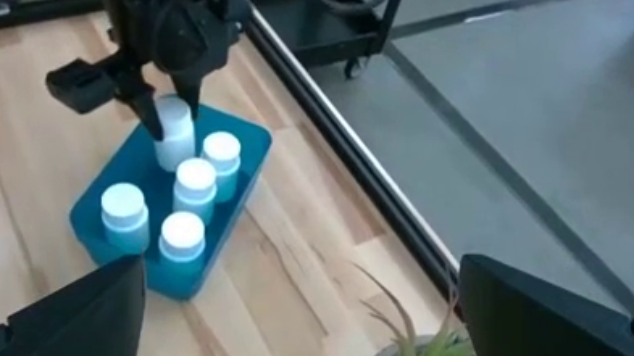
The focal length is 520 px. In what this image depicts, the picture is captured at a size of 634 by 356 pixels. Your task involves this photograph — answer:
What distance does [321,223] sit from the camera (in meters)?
0.56

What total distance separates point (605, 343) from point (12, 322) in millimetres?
81

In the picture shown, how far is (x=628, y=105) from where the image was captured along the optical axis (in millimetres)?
2367

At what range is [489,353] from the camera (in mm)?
99

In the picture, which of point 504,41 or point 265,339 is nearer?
point 265,339

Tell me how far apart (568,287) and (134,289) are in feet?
5.96

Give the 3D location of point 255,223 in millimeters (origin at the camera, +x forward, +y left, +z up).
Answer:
(540, 65, -47)

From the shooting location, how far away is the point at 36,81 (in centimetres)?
59.1

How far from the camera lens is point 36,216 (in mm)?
484

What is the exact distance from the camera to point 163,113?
18.74 inches

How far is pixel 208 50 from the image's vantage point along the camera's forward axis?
39.4 cm

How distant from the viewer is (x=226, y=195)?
52.3cm

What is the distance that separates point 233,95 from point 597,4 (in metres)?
2.80

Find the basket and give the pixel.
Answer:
(236,206)

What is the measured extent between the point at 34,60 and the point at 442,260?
52.6 centimetres

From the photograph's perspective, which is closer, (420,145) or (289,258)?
(289,258)

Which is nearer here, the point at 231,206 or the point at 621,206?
the point at 231,206

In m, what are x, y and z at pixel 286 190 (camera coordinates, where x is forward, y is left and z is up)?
(0.575, 0.035, -0.014)
